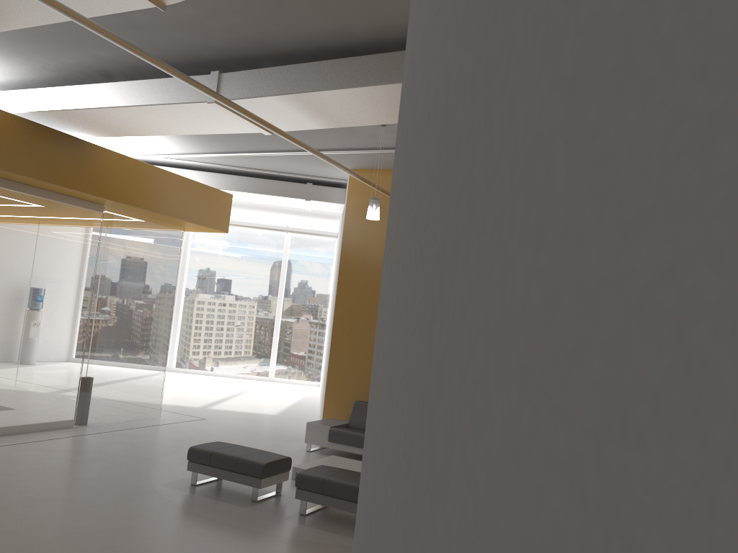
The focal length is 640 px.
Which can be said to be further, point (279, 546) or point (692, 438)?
point (279, 546)

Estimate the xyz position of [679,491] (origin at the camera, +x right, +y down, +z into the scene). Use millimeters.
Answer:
(186, 129, 383)

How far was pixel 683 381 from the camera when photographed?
391 mm

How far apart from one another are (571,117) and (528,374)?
267mm

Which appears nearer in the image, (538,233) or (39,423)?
(538,233)

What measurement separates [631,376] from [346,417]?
10.1 m

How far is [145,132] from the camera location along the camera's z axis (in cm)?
799

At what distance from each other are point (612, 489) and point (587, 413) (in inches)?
2.8

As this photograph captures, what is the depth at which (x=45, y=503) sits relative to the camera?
5852mm

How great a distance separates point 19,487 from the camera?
20.4 feet

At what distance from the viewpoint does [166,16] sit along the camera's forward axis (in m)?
5.76

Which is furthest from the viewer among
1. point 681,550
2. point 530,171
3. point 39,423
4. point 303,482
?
point 39,423

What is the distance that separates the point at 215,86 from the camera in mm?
6442

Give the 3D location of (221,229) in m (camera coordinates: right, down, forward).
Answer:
(-2.58, -0.83, 11.21)

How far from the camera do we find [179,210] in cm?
1025

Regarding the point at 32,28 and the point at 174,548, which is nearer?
the point at 174,548

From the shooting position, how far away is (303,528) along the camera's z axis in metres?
5.94

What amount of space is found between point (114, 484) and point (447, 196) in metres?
6.54

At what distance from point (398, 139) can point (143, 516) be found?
15.7ft

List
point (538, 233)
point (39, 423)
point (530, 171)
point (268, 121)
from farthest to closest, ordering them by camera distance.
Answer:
point (39, 423), point (268, 121), point (530, 171), point (538, 233)

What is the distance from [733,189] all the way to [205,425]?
10.8 meters

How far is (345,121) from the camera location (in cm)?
672

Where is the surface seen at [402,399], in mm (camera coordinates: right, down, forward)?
(83, 305, 1580)
